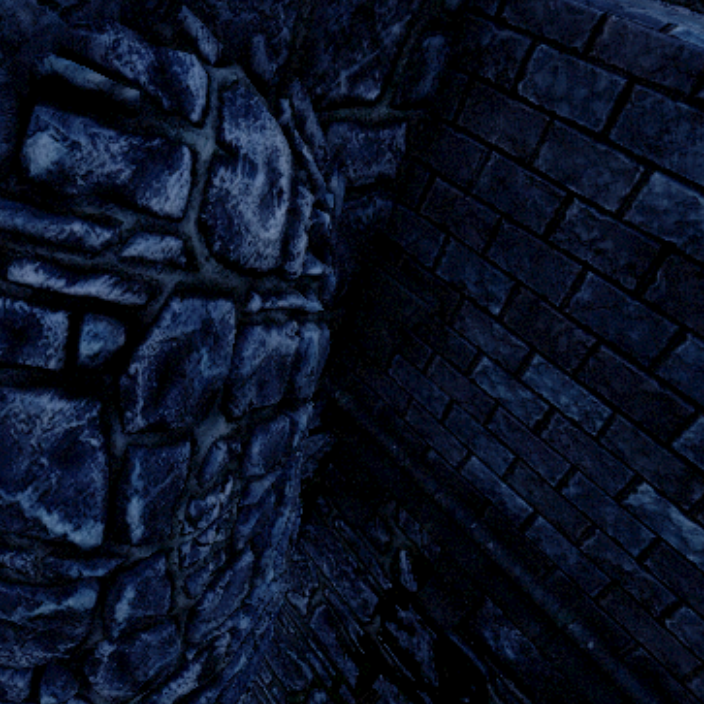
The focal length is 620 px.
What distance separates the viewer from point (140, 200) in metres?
1.99

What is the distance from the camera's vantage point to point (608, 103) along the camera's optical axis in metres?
2.69

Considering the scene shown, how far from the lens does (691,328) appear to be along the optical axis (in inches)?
106

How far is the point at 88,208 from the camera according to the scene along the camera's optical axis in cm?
191

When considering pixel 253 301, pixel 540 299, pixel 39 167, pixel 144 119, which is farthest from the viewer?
pixel 540 299

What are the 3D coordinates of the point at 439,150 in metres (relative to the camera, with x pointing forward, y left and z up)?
(3.29, -0.43, 1.04)

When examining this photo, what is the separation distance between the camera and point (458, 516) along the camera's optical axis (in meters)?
3.72

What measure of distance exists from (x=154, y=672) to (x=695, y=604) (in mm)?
2537

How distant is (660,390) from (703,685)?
1.40 metres

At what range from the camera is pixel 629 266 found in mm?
2789

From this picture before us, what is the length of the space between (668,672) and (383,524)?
7.68 ft

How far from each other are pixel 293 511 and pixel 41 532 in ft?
7.19

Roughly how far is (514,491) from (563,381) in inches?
28.7

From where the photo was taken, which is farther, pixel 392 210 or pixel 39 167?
pixel 392 210

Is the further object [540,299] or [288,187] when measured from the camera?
[540,299]

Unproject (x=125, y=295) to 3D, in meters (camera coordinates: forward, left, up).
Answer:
(2.04, 0.78, 0.19)

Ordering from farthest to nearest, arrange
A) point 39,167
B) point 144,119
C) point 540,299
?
point 540,299 → point 144,119 → point 39,167

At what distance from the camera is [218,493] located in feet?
8.82

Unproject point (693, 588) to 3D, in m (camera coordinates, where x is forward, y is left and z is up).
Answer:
(2.94, -1.50, -1.06)

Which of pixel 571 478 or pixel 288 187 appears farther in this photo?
pixel 571 478

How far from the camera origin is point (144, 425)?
2.21 m

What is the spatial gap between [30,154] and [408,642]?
15.8 feet

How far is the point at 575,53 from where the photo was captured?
8.95 ft
